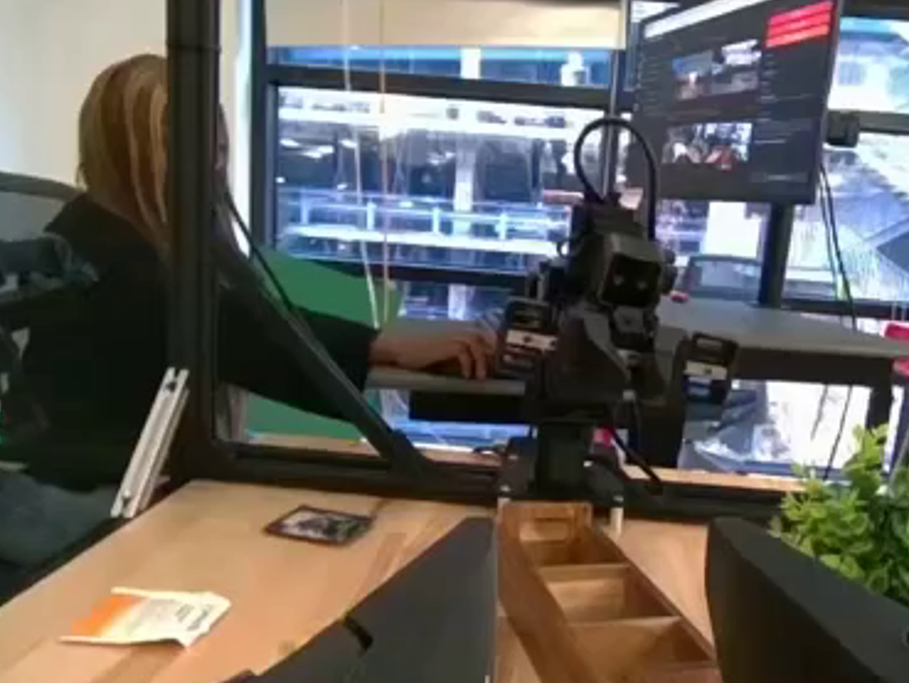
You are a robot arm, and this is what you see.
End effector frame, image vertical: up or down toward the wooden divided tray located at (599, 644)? down
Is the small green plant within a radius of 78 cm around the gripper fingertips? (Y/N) Y
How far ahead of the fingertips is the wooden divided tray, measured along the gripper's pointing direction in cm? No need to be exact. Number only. 28
